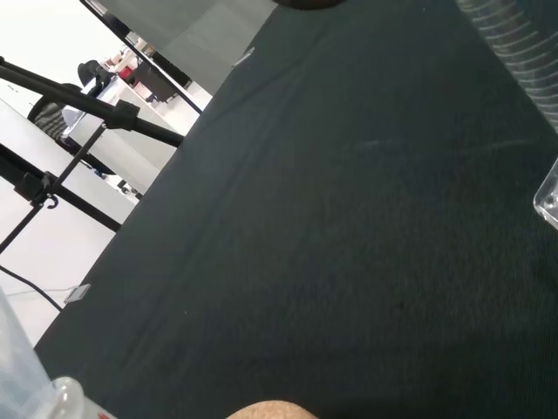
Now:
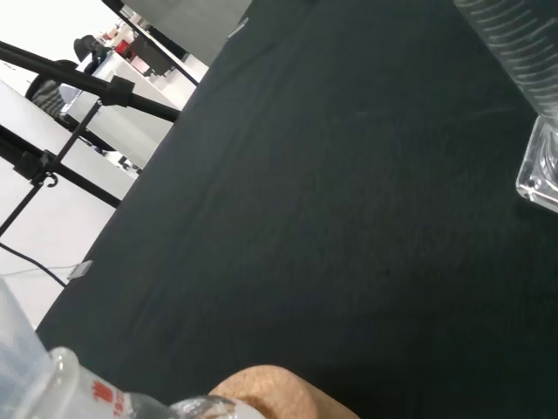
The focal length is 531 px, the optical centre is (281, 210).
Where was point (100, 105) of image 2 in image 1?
[104, 128]
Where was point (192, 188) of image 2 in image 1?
[195, 213]
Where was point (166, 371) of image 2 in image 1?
[165, 402]
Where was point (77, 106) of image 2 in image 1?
[79, 129]
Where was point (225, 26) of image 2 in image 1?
[229, 55]
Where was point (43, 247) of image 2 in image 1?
[38, 269]
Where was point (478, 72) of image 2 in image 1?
[493, 103]
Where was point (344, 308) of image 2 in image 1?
[356, 341]
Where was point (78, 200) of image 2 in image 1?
[76, 222]
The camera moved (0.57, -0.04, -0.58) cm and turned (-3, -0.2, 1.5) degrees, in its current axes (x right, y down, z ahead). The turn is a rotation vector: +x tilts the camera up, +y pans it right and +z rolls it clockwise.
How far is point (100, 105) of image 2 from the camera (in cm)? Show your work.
Match in image 1: (104, 128)
Lens distortion: small
Corrected for the turn = (104, 128) rotated by (3, 0.2, -1.5) degrees = (102, 104)
Parallax in x = 102 − 100 = 2 px, too small to triangulate
Depth by eye ≈ 72.0 cm
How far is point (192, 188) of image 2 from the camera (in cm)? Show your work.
Match in image 1: (195, 213)
Lens distortion: small
Corrected for the turn = (195, 213) rotated by (3, 0.2, -1.5) degrees = (197, 187)
Parallax in x = 197 − 192 = 5 px, too small to triangulate
Depth by eye ≈ 46.1 cm
